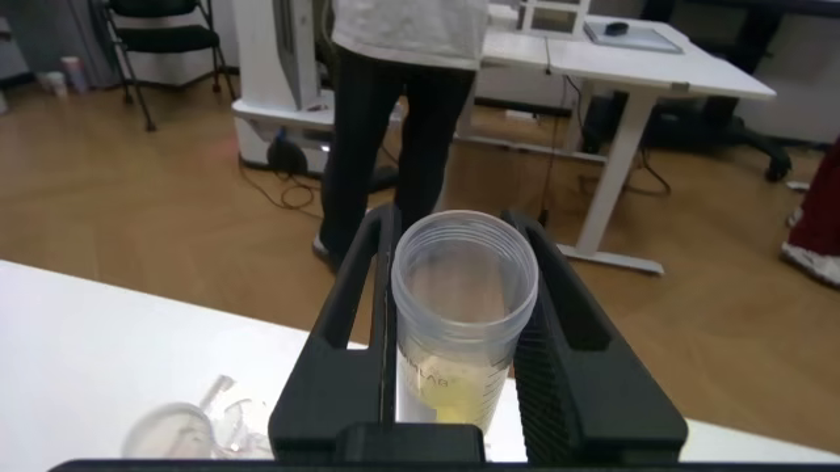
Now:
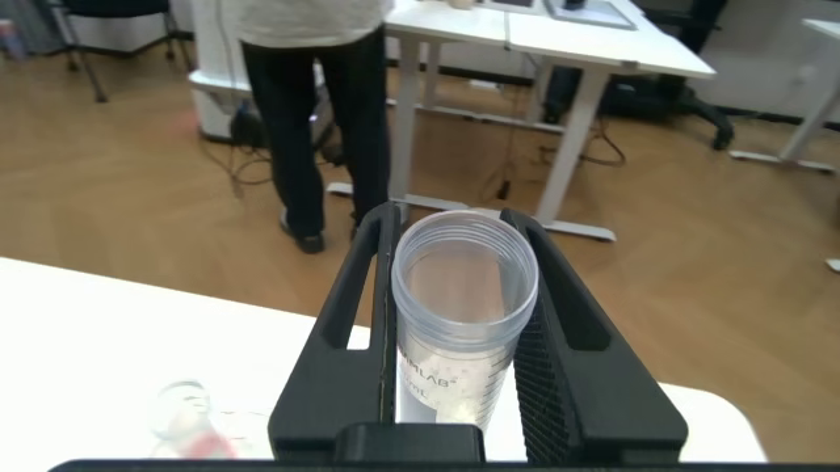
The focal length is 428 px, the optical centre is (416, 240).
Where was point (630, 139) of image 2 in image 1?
[675, 170]
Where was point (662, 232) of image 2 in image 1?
[715, 266]
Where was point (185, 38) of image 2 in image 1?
[232, 73]
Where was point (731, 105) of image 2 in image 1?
[784, 135]
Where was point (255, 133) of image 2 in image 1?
[292, 159]
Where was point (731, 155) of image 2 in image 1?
[788, 186]
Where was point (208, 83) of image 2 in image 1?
[248, 111]
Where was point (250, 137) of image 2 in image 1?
[286, 163]
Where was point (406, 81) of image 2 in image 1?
hidden
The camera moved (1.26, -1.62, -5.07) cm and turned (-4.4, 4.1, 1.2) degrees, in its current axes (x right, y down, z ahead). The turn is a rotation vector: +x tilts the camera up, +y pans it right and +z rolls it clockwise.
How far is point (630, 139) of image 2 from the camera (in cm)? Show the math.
In image 1: (675, 170)
Lens distortion: small
Corrected for the turn = (675, 170) rotated by (4.4, -4.1, -1.2) degrees = (637, 134)
Shift in x = 637 − 630 = 7 px, too small to triangulate
Estimated depth ≈ 247.1 cm
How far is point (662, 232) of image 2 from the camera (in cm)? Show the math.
In image 1: (715, 266)
Lens distortion: small
Corrected for the turn = (715, 266) rotated by (4.4, -4.1, -1.2) degrees = (671, 227)
Shift in x = 671 − 662 = 9 px, too small to triangulate
Estimated depth ≈ 180.9 cm
